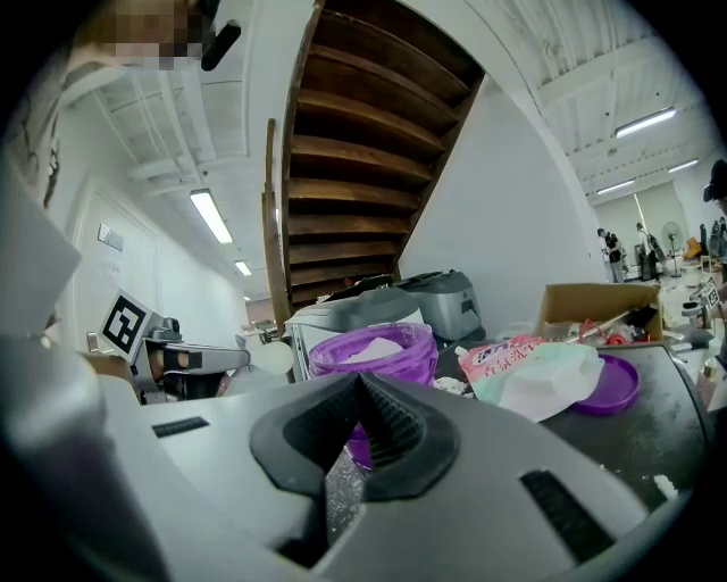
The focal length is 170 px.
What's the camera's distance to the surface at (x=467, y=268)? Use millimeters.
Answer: approx. 1249 mm
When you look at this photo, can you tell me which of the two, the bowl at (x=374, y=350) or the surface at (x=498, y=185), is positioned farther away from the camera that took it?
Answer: the surface at (x=498, y=185)
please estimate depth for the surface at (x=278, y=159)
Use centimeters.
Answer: approx. 90.8 cm
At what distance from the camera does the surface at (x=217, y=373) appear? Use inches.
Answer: approx. 6.7 in
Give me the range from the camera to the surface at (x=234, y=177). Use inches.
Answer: approx. 54.4 in
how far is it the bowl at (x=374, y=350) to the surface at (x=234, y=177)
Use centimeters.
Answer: approx. 222.4 cm
